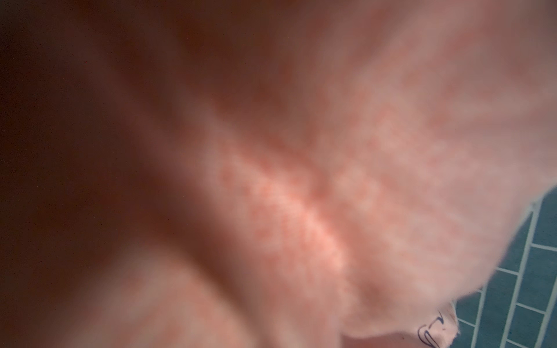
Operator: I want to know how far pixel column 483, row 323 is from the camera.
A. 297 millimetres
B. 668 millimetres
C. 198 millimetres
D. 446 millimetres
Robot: D
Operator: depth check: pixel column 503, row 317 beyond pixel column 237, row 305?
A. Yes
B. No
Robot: A
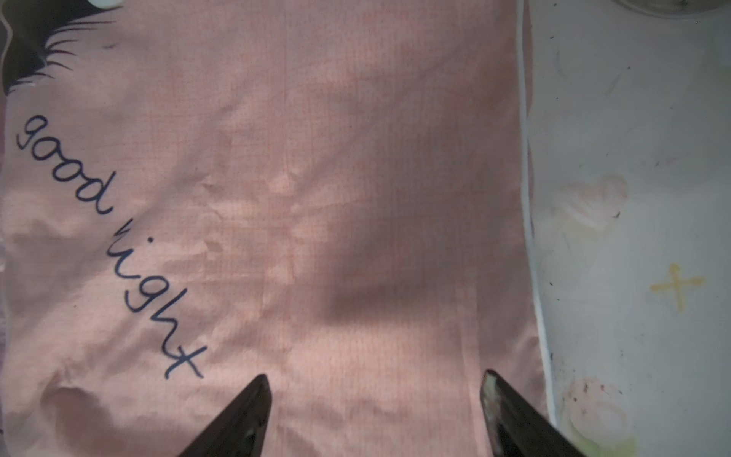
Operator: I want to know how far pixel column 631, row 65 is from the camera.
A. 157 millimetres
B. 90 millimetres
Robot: A
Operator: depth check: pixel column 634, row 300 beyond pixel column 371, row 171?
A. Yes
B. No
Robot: A
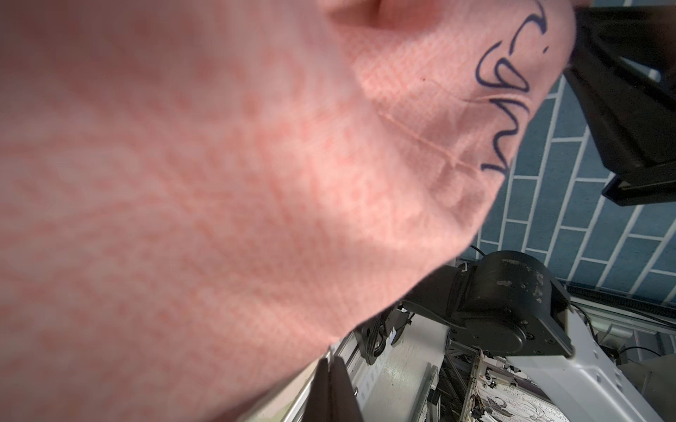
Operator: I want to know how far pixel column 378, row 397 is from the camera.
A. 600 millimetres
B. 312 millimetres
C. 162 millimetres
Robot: B
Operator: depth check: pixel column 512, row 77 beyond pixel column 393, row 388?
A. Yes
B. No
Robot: B
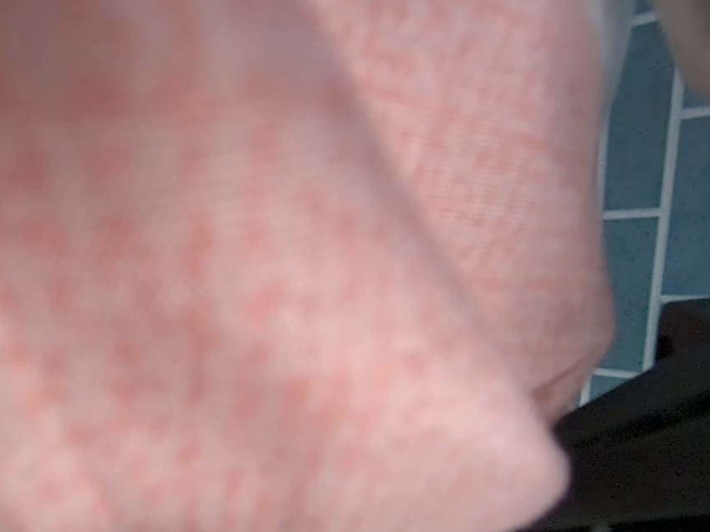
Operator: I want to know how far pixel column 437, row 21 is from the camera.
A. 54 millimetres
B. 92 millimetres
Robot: A
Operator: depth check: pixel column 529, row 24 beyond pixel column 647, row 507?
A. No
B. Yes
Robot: A
